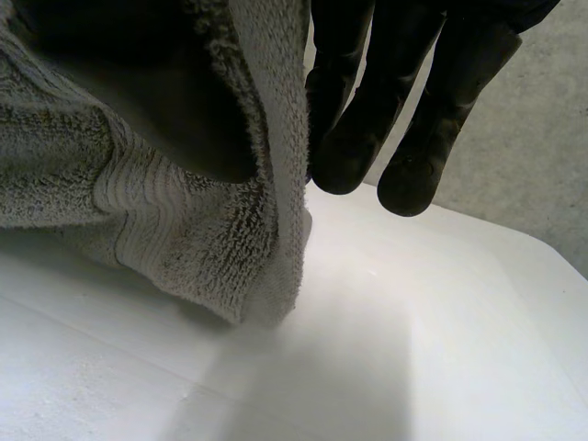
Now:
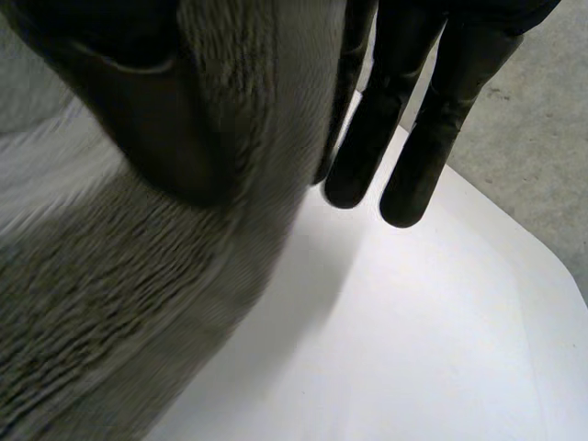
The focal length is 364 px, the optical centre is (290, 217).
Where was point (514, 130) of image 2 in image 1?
[455, 158]
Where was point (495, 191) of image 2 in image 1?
[463, 206]
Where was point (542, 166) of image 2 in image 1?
[487, 175]
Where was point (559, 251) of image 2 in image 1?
[534, 232]
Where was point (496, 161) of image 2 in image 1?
[453, 184]
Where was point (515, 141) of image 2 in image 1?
[459, 165]
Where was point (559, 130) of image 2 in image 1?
[484, 147]
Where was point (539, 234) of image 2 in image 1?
[513, 225]
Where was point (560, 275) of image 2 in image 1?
[541, 248]
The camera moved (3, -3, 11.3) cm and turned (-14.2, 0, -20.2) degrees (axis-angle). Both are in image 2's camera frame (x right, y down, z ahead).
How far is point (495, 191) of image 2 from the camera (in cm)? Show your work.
Match in image 1: (463, 206)
Lens distortion: small
Without the rotation = (463, 206) rotated by (14.2, 0, 20.2) degrees = (475, 178)
Parallax in x = 475 - 495 = -20 px
Pixels from centre = 475 - 290 = 185 px
Depth = (focal length * move right - pixels from centre * move ahead) / parallax = (364 * 3 - 185 * 11.3) / (-20) = (1092 - 2090.5) / (-20) = -998.5 / (-20) = 49.9 cm
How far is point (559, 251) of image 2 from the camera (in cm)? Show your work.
Match in image 1: (534, 232)
Lens distortion: small
Without the rotation = (534, 232) rotated by (14.2, 0, 20.2) degrees = (528, 226)
Parallax in x = 528 - 559 = -31 px
Pixels from centre = 528 - 290 = 238 px
Depth = (focal length * move right - pixels from centre * move ahead) / parallax = (364 * 3 - 238 * 11.3) / (-31) = (1092 - 2689.4) / (-31) = -1597.4 / (-31) = 51.5 cm
